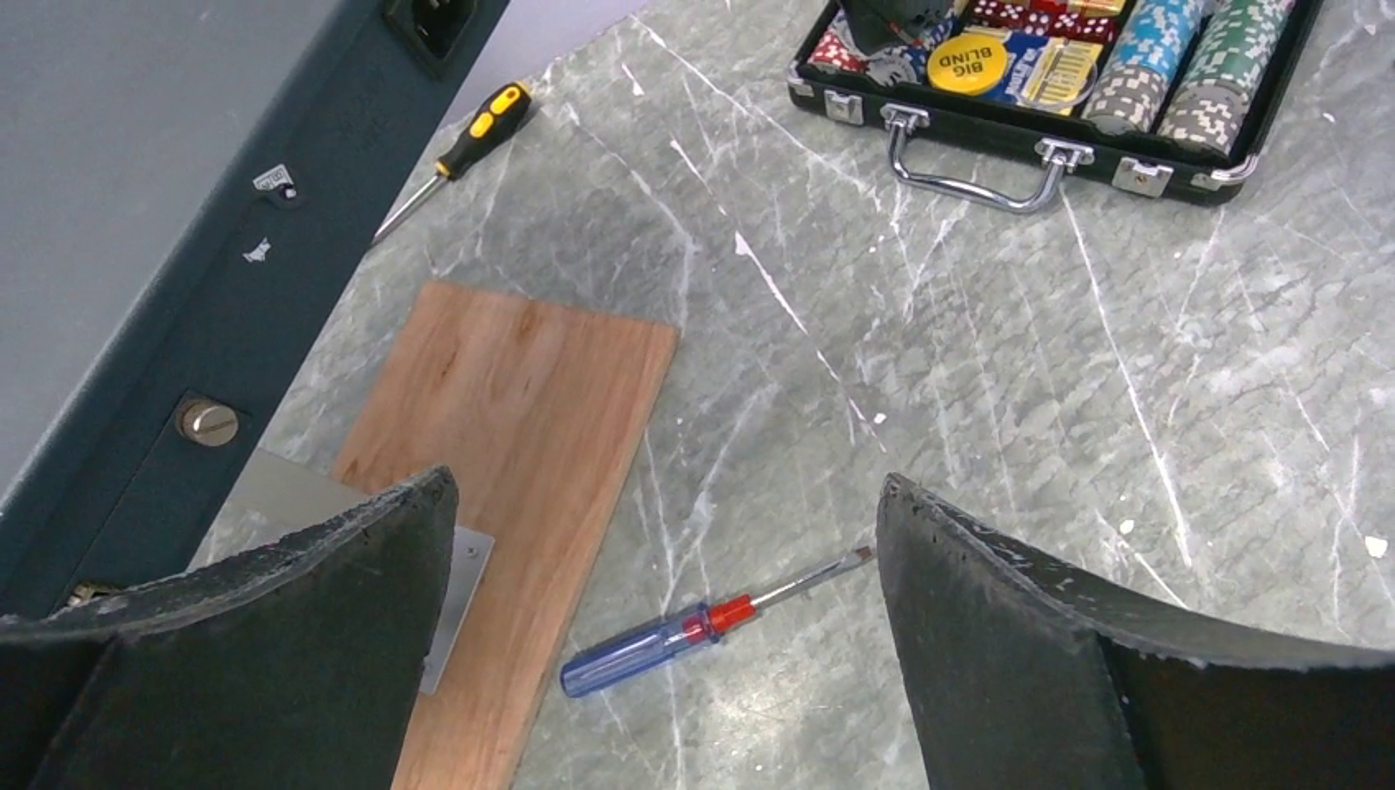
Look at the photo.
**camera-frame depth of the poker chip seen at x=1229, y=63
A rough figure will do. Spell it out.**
Forty-one centimetres.

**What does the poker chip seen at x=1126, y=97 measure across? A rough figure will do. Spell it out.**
Four centimetres.

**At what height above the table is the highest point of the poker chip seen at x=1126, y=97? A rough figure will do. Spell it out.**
Five centimetres.

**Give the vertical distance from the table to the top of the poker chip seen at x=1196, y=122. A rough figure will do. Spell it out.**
Five centimetres.

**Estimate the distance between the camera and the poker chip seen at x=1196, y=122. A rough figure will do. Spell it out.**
Forty centimetres.

